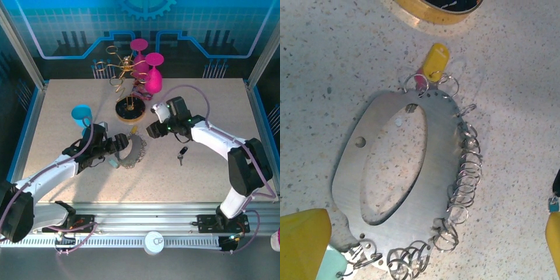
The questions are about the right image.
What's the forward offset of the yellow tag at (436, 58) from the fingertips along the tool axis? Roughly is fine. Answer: 19cm
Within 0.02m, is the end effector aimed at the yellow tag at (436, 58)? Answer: No
